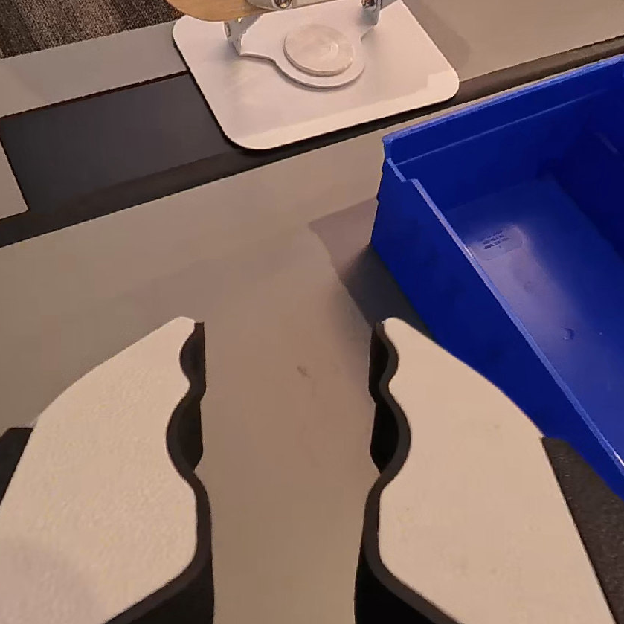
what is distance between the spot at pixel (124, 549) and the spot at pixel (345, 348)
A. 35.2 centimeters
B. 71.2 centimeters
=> A
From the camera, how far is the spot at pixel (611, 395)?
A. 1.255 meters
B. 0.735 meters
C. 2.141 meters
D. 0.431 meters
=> D
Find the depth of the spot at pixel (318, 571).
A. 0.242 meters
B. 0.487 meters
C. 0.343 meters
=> C
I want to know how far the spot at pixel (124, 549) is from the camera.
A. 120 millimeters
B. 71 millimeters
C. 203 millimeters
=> B
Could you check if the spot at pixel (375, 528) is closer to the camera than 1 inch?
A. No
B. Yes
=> A
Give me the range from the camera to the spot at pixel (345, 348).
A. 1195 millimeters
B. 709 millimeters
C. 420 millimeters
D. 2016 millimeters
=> C
